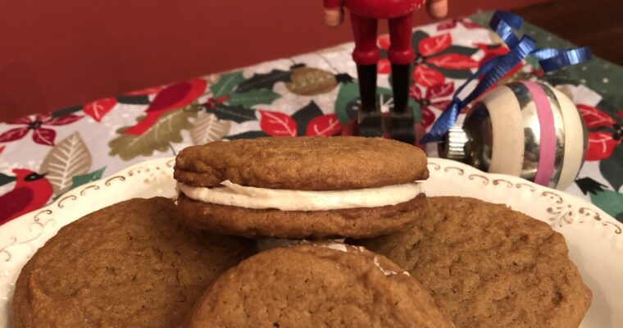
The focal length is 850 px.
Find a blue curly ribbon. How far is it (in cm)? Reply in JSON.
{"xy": [503, 68], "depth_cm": 38.0}
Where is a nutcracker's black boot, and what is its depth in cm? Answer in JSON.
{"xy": [401, 106], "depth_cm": 40.0}
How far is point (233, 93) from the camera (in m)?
0.479
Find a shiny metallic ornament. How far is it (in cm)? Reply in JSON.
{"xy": [522, 135], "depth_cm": 34.5}
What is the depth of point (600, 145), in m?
0.407
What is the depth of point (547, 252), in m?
0.296
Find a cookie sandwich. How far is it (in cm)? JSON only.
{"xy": [300, 186], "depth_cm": 27.0}
